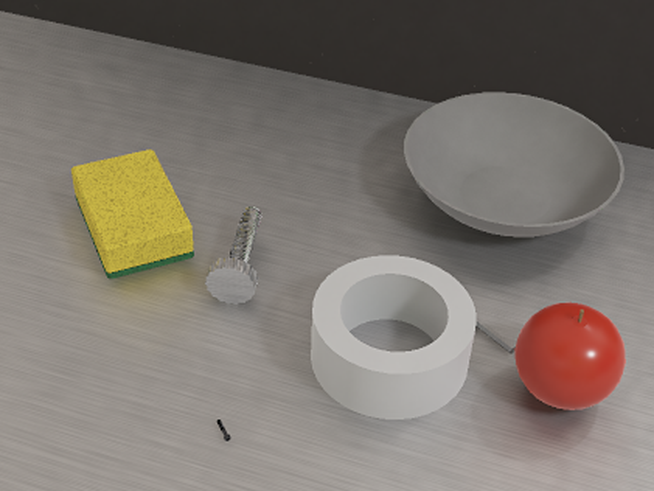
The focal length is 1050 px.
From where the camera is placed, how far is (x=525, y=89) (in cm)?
130.4

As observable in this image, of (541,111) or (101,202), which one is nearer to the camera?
(101,202)

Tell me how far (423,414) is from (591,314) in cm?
13.3

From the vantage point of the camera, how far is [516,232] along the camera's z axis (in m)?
0.820

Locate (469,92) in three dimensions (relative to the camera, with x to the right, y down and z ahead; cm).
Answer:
(18.1, -19.4, 133.3)

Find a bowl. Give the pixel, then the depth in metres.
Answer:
(513,163), 0.935 metres

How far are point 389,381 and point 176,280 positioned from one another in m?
0.209

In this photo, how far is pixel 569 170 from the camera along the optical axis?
0.916m

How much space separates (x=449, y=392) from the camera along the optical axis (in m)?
0.729

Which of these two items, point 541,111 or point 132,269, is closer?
point 132,269

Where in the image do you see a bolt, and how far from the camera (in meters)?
(235, 269), 0.776 meters

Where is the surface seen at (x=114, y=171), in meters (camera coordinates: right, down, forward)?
(-0.175, -0.061, 0.862)

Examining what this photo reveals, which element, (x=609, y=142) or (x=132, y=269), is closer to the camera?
(x=132, y=269)

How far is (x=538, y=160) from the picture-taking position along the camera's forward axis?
0.933 meters

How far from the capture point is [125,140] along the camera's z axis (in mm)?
949

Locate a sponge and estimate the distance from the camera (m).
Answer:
(132, 213), 0.824 m

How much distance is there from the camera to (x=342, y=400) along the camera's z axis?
28.69 inches

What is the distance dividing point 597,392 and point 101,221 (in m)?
0.391

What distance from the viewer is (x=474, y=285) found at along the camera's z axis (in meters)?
0.825

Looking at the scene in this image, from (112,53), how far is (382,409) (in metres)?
0.521
